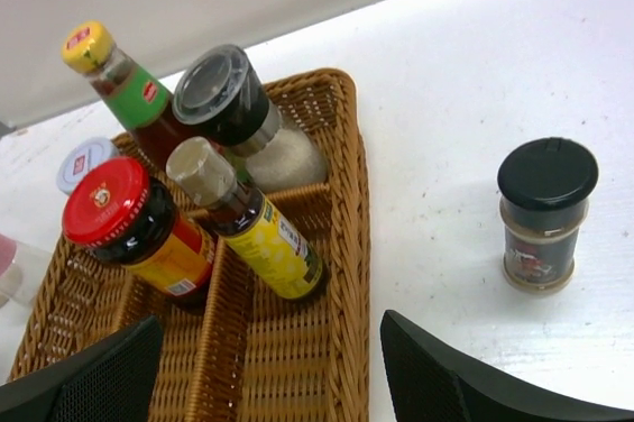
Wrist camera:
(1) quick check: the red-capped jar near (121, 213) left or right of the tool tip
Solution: Relative to the end effector, the red-capped jar near (121, 213) falls on the left.
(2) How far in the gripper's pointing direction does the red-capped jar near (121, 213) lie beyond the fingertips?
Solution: Looking down the gripper's axis, the fingertips are behind the red-capped jar near (121, 213) by 113 mm.
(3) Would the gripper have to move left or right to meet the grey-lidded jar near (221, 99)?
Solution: The grey-lidded jar near (221, 99) lies to the gripper's left.
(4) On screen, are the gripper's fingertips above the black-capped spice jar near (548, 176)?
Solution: No.
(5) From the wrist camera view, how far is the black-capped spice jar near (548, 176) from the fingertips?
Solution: The black-capped spice jar near (548, 176) lies roughly 150 mm from the fingertips.
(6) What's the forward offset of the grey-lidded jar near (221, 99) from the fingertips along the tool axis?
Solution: Ignoring sideways offset, the grey-lidded jar near (221, 99) is ahead of the fingertips along the approach axis by 180 mm.
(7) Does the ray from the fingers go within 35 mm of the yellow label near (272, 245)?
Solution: No.
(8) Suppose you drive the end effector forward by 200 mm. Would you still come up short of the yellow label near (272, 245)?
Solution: No.
